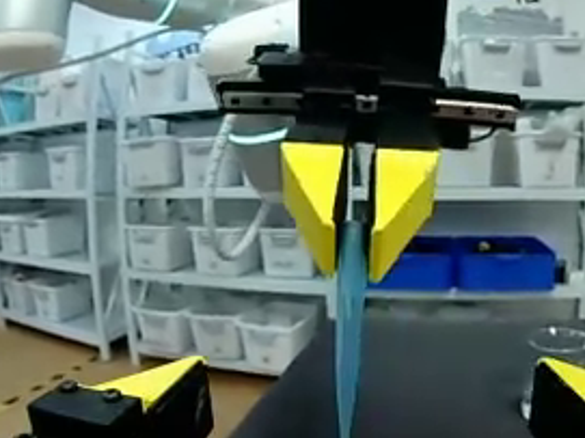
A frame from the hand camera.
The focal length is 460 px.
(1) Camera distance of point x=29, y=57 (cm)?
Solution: 44.8 cm.
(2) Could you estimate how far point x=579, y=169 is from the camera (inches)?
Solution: 75.3 in.
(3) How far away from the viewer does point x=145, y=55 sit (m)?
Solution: 2.785 m.
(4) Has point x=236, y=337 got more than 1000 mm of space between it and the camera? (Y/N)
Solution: Y.
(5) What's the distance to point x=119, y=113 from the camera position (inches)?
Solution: 89.7 in.
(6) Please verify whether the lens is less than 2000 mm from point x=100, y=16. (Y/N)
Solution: N.
